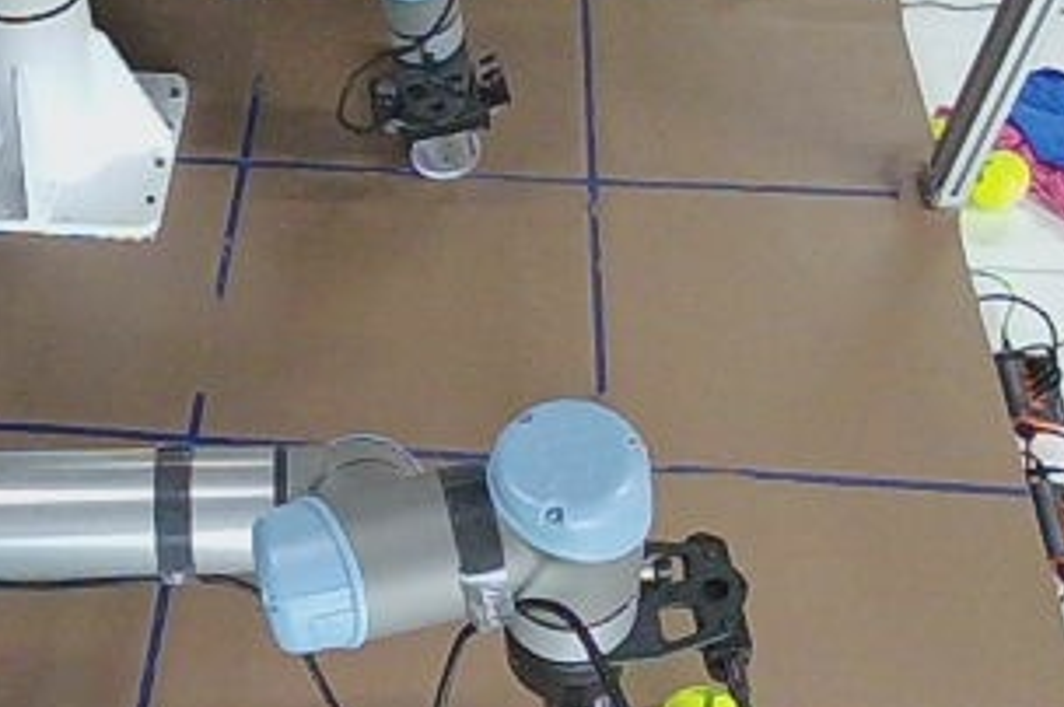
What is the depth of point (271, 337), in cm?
132.5
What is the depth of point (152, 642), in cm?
112.4
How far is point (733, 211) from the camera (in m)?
1.440
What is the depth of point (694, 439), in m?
1.255
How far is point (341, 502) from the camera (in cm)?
62.6
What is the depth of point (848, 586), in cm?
116.0
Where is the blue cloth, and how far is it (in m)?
(1055, 117), 1.661 m
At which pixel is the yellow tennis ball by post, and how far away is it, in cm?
(1002, 176), 154.6 cm
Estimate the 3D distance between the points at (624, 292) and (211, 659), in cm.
59.5
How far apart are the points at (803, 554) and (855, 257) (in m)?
0.402
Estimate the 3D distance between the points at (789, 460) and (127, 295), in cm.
68.9
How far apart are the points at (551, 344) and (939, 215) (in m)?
0.475
